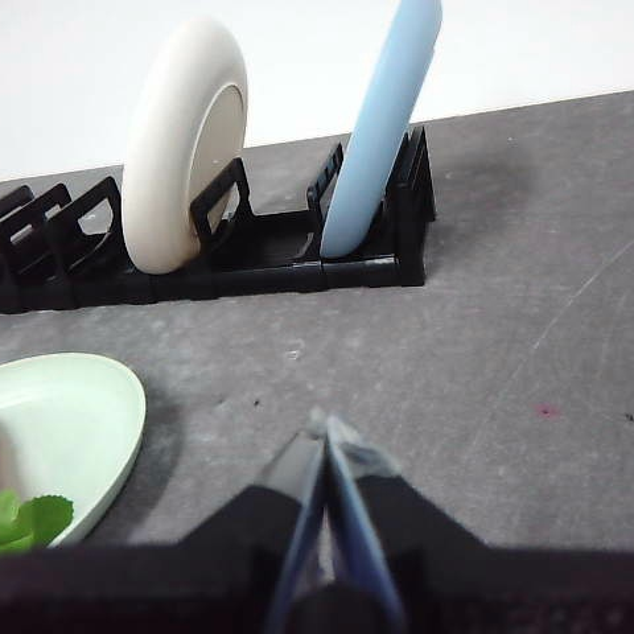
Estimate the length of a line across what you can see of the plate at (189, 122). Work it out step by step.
Actual span ≈ 18.1 cm
Edges: (140, 269), (224, 28)
Apparent span = √((224 − 140)² + (269 − 28)²) = 255 px
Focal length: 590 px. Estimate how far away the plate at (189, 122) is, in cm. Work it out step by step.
Depth = focal length × actual span / apparent span = 590 × 18.1 / 255 = 41.9 cm
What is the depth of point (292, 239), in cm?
51.7
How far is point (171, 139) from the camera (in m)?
0.382
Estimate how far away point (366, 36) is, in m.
0.696
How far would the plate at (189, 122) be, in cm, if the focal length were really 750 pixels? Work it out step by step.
Depth = focal length × actual span / apparent span = 750 × 18.1 / 255 = 53.2 cm
